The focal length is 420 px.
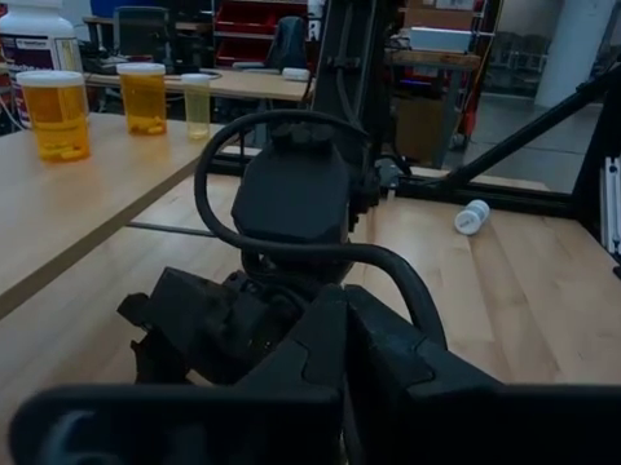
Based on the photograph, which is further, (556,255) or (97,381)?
(556,255)

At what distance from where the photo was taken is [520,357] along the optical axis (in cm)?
38.7

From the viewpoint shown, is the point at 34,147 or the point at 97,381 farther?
the point at 34,147

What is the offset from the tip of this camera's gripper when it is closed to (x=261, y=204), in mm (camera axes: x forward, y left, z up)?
(110, 35, 35)

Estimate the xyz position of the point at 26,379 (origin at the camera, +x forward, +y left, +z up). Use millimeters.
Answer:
(323, 223, -115)

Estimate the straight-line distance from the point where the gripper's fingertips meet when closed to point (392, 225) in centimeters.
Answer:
53.0

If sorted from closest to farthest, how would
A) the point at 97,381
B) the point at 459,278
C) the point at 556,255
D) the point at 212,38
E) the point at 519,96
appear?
the point at 97,381
the point at 459,278
the point at 556,255
the point at 212,38
the point at 519,96

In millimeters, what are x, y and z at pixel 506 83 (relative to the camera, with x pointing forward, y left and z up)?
(4962, -2324, 1771)

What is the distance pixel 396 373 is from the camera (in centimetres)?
6.3

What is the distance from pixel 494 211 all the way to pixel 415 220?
6.36 inches

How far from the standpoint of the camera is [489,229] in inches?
25.32

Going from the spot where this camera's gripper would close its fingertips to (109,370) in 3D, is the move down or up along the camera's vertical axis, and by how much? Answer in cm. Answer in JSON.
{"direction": "down", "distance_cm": 9.2}

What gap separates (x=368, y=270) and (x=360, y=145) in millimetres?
238

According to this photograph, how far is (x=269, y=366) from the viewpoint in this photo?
0.07m

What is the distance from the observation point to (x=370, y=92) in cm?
33.2

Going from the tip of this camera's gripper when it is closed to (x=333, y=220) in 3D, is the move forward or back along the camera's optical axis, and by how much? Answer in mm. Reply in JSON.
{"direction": "forward", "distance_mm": 103}

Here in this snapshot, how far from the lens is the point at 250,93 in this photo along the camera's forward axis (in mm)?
2159

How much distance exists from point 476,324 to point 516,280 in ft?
0.40

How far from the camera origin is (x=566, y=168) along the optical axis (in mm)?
3323

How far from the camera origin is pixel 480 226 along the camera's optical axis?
64.5 centimetres

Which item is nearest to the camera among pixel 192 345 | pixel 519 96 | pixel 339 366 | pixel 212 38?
pixel 339 366

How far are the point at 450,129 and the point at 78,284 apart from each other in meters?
2.50

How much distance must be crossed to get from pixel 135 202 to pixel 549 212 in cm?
67.1

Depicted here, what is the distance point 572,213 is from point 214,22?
3738 millimetres

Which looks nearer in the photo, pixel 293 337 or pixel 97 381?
pixel 293 337

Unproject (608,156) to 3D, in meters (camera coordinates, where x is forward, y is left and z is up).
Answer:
(0.638, -0.456, 0.116)

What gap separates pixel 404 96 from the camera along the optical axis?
2713 millimetres
